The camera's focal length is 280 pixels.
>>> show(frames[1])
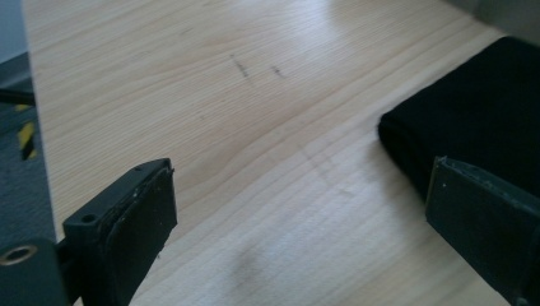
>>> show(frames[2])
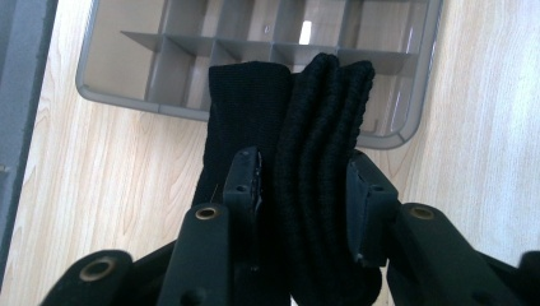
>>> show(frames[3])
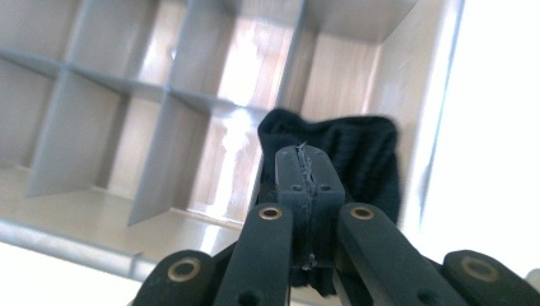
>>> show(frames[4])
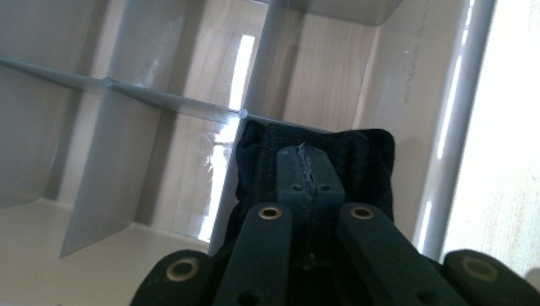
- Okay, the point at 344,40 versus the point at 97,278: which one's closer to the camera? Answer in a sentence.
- Of the point at 344,40 and the point at 97,278, nearest the camera position is the point at 97,278.
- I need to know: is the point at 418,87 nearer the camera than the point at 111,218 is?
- Yes
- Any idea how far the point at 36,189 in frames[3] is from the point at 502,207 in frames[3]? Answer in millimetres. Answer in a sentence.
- The distance separating the point at 36,189 in frames[3] and the point at 502,207 in frames[3] is roughly 280 millimetres.
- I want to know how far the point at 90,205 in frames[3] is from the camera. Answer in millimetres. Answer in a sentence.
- The point at 90,205 in frames[3] sits 159 millimetres from the camera.
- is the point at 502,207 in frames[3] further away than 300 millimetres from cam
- No
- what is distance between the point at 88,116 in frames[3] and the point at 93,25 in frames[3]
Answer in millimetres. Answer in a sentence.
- Between the point at 88,116 in frames[3] and the point at 93,25 in frames[3], the distance is 54 millimetres.
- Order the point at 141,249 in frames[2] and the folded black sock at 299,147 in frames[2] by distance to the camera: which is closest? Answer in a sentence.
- Out of the point at 141,249 in frames[2] and the folded black sock at 299,147 in frames[2], closest to the camera is the folded black sock at 299,147 in frames[2].
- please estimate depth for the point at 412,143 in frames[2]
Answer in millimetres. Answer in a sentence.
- The image puts the point at 412,143 in frames[2] at a depth of 259 millimetres.
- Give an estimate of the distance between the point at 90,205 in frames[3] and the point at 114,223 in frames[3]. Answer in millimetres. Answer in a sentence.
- The segment joining the point at 90,205 in frames[3] and the point at 114,223 in frames[3] has a length of 31 millimetres.
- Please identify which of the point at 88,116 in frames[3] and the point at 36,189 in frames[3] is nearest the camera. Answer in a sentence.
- Comparing the point at 88,116 in frames[3] with the point at 36,189 in frames[3], the nearer to the camera is the point at 36,189 in frames[3].
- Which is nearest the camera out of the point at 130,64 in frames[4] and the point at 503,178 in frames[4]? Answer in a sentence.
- In the comparison between the point at 130,64 in frames[4] and the point at 503,178 in frames[4], the closer to the camera is the point at 130,64 in frames[4].
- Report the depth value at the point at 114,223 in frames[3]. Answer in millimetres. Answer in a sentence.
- Judging by eye, the point at 114,223 in frames[3] is 140 millimetres from the camera.
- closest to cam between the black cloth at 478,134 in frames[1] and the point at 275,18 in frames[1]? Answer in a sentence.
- The nearer to the camera, of the black cloth at 478,134 in frames[1] and the point at 275,18 in frames[1], is the black cloth at 478,134 in frames[1].
